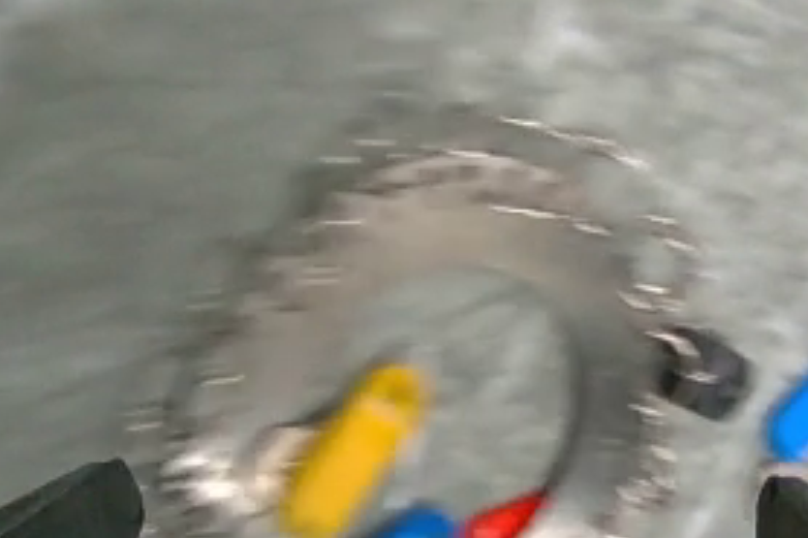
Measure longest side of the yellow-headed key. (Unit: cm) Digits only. 4.7
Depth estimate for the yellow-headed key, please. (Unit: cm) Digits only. 26.4
